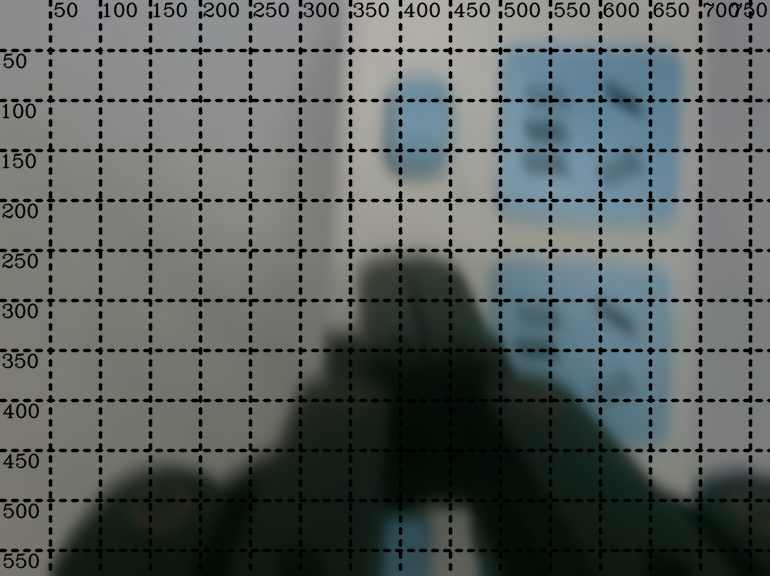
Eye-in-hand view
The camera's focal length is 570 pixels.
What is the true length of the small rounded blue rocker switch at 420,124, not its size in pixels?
Somewhere around 1.9 centimetres.
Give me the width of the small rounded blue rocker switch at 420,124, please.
roughly 1.2 centimetres
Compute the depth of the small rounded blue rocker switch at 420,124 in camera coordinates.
Looks like 11.1 centimetres.
